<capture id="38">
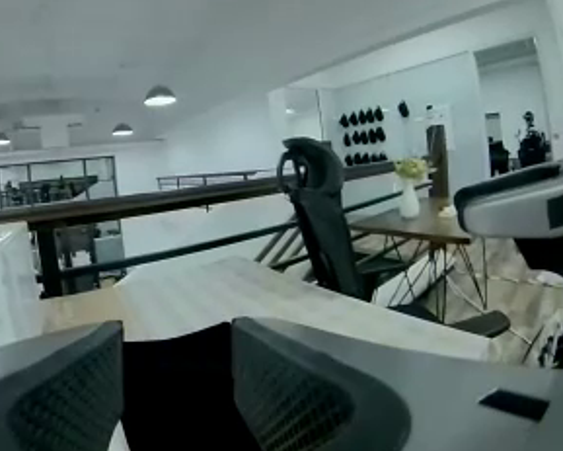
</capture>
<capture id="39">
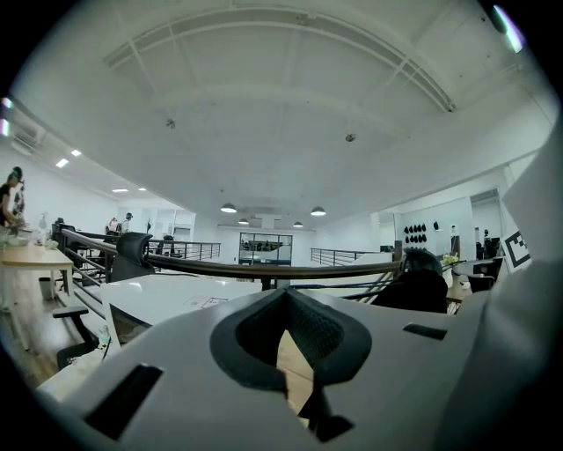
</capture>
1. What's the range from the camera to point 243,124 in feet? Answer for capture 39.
7 ft
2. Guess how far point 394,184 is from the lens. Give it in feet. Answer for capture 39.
8 ft
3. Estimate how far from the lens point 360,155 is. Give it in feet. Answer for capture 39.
9 ft
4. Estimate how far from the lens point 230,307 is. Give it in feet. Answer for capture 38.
2 ft
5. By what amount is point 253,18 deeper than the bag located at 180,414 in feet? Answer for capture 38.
10 ft
